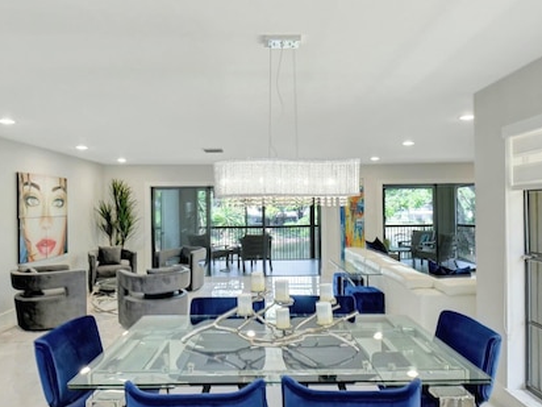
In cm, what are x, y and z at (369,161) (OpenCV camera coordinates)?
(189, -80, 824)

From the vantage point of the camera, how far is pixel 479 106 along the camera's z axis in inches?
134

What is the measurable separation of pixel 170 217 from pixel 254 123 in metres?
4.73

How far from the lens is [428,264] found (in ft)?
27.5

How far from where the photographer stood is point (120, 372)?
2.10 metres

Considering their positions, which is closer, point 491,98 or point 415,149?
point 491,98

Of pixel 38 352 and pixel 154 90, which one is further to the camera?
pixel 154 90

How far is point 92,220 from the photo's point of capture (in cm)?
769

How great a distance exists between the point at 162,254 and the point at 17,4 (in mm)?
6201

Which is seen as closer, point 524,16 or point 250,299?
point 524,16

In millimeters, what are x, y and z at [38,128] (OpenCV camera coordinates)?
(-2528, -809, 4625)

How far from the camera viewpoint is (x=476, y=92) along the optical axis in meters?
3.39

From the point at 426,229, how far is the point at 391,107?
569 centimetres

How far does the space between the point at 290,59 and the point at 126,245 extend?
6.64 m

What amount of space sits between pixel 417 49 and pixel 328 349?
5.94 ft

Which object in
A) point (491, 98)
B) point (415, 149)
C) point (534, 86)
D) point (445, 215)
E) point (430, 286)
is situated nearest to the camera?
point (534, 86)

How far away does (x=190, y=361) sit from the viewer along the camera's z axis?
2264 millimetres

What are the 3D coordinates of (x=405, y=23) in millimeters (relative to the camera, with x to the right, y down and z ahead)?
(666, -889, 2149)

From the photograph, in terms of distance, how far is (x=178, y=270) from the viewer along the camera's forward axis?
17.4 ft

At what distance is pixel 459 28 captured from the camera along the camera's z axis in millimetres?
2209

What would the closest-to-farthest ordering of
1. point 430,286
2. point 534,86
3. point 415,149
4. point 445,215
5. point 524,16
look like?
point 524,16 < point 534,86 < point 430,286 < point 415,149 < point 445,215

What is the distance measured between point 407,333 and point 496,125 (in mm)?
1654

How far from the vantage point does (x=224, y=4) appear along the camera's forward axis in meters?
1.94
